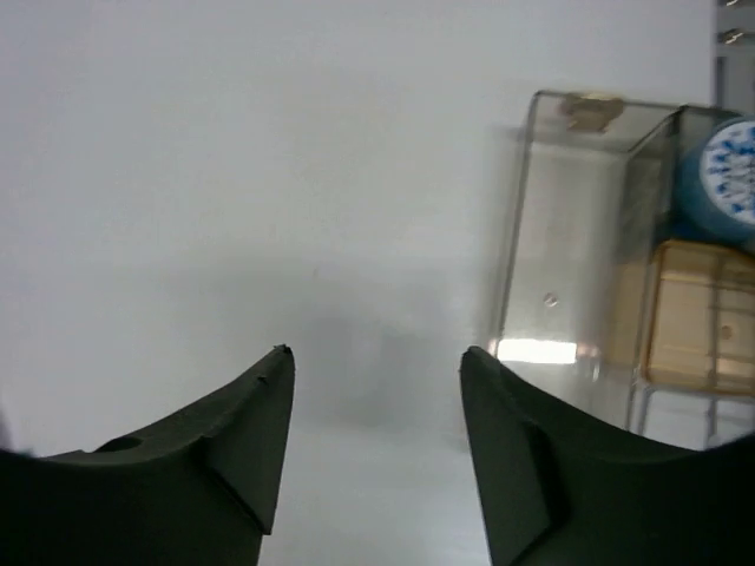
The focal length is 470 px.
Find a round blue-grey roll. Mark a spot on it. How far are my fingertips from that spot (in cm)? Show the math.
Where the fingertips would meet: pixel (377, 356), depth: about 14.9 cm
Round blue-grey roll: pixel (714, 193), depth: about 24.2 cm
Forward = object depth - fingertip depth = 24.2 - 14.9 = 9.3 cm
Right of the fingertips: about 17.6 cm
Down from the fingertips: about -7.2 cm
Total distance = sqrt(forward^2 + right^2 + down^2) = sqrt(9.3^2 + 17.6^2 + (-7.2)^2) = 21.2 cm
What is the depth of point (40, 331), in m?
0.348
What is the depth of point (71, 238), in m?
0.352
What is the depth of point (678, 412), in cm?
30.8
